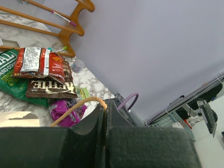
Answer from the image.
- pixel (x=110, y=97) depth: 867 mm
- distance from pixel (x=110, y=97) to pixel (x=170, y=63): 403 mm
- depth at pixel (x=177, y=78): 786 mm
